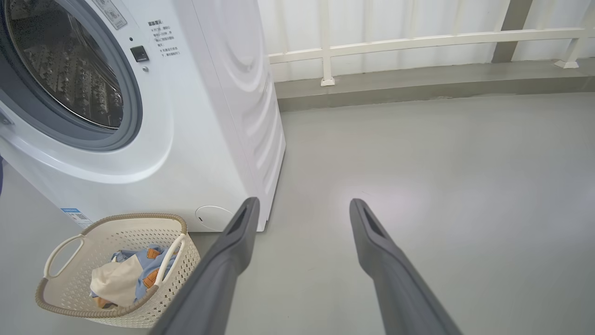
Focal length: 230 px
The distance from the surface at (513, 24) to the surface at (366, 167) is 91.9 centimetres.
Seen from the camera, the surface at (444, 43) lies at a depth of 102.7 centimetres.
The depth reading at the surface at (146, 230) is 56.7 centimetres.
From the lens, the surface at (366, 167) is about 76.7 centimetres away.
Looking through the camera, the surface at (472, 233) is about 53.0 centimetres away.
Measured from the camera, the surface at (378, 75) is 122.3 centimetres away.
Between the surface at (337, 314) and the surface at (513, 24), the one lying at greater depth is the surface at (513, 24).
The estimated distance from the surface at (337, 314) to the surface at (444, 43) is 117.4 centimetres.
